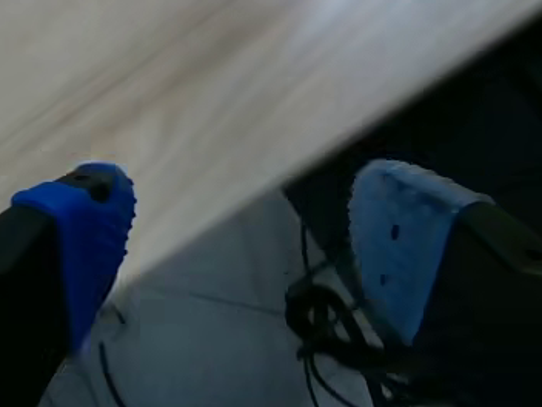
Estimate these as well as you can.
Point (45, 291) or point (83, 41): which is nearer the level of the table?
point (83, 41)
